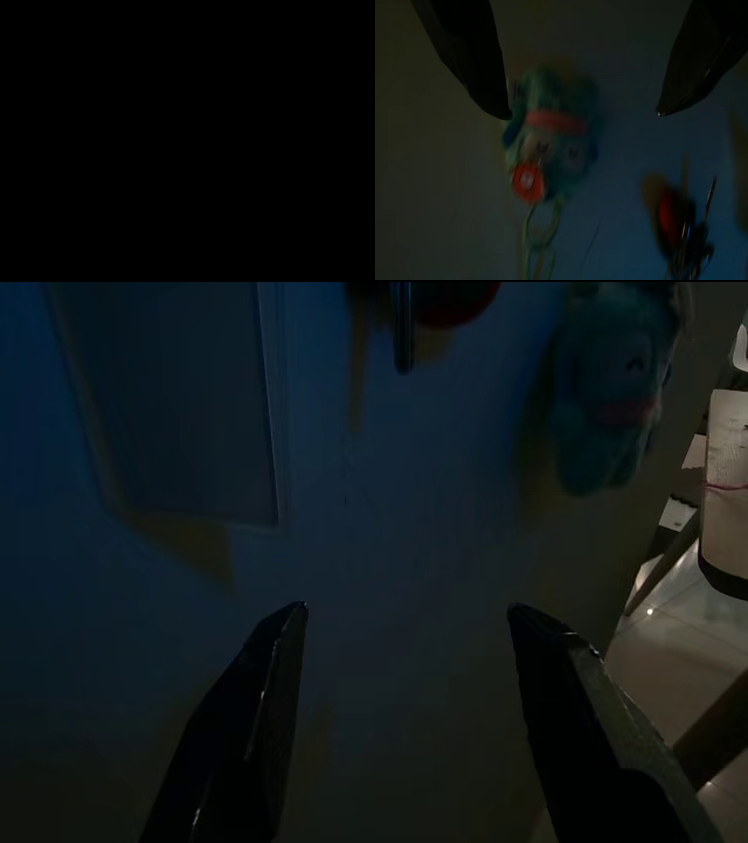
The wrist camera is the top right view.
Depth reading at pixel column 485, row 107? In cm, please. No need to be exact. 9 centimeters.
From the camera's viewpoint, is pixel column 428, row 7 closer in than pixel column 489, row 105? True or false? True.
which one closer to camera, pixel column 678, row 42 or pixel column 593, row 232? Pixel column 678, row 42.
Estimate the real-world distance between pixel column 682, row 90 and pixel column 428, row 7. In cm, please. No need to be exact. 9 centimeters.
